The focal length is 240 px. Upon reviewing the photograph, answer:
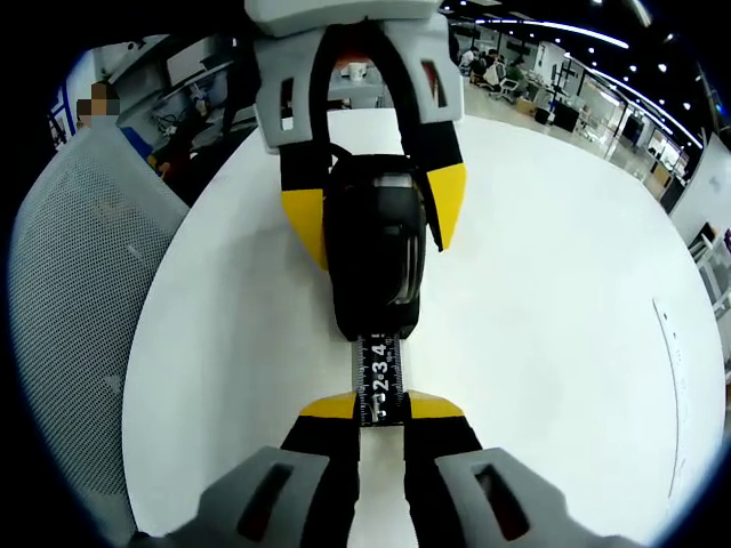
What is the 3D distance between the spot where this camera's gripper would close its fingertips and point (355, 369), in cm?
1.9

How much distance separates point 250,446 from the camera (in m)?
0.105

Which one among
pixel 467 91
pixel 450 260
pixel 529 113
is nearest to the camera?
pixel 450 260

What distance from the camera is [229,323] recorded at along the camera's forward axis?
149 millimetres

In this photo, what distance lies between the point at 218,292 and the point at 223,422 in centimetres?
10.0

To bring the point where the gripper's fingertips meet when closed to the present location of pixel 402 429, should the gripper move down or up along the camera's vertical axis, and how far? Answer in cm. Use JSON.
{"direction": "down", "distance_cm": 1.9}

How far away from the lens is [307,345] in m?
0.143

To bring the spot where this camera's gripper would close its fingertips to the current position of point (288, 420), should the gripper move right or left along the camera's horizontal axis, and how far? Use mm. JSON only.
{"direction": "left", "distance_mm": 54}

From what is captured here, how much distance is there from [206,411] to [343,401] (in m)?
0.106

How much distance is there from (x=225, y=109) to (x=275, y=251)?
1.101 metres

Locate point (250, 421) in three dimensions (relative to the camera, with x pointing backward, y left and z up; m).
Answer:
(-0.114, 0.074, -0.085)

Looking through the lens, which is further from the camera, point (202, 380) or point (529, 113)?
point (529, 113)

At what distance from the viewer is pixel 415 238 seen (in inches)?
3.84

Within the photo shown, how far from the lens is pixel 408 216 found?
9.5cm

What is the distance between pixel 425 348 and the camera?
0.464 feet

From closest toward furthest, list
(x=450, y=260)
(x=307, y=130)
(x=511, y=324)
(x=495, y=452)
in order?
(x=495, y=452) → (x=307, y=130) → (x=511, y=324) → (x=450, y=260)

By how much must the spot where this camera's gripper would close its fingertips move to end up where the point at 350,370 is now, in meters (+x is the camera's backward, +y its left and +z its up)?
(-0.009, 0.018, 0.009)

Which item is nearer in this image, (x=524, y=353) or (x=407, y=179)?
(x=407, y=179)

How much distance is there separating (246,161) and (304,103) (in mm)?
265

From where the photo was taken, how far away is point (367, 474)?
10.0cm

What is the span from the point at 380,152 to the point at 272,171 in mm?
136

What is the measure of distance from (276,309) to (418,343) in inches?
3.78

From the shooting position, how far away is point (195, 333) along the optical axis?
0.143 m

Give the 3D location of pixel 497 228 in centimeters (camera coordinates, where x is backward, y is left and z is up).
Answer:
(-19.9, -11.2, 4.8)

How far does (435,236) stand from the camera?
0.426 ft

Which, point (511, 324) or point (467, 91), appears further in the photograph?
point (467, 91)

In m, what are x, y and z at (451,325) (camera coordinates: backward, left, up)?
(-0.149, -0.050, -0.029)
